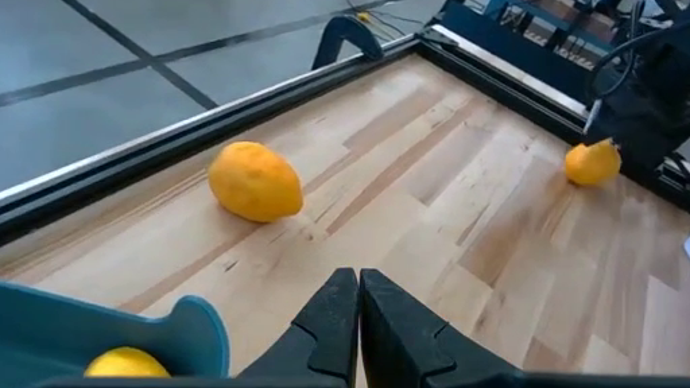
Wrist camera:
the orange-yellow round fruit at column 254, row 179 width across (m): 0.07
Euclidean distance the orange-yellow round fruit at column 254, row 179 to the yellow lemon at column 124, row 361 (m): 0.16
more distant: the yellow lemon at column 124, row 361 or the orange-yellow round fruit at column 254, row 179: orange-yellow round fruit
